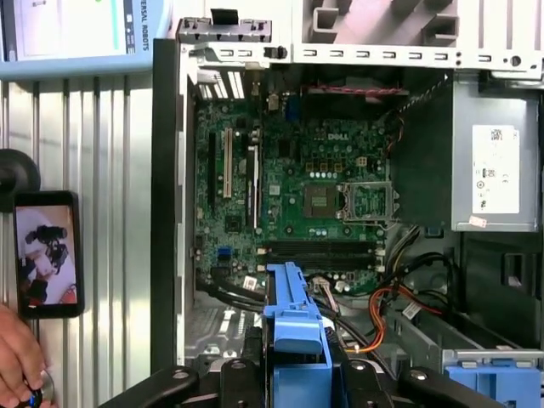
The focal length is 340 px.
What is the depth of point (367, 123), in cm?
43.4
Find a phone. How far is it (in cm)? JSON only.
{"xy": [46, 216], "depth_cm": 43.0}
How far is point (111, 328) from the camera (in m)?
0.446
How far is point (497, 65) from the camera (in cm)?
27.9
